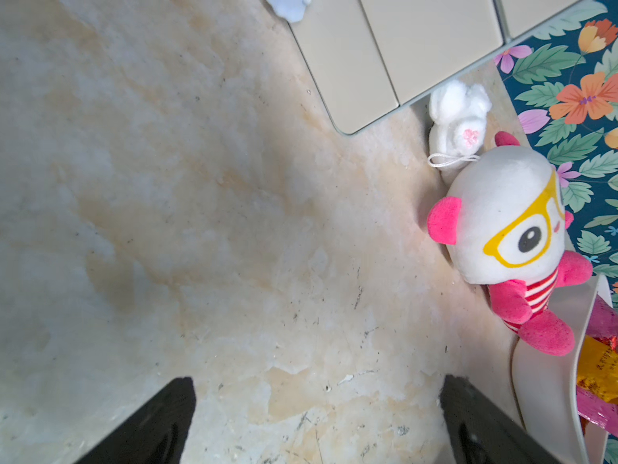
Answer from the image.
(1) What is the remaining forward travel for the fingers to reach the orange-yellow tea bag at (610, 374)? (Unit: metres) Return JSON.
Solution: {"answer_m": 0.132}
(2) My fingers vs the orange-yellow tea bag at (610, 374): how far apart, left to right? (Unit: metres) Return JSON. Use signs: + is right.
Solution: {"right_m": 0.310}
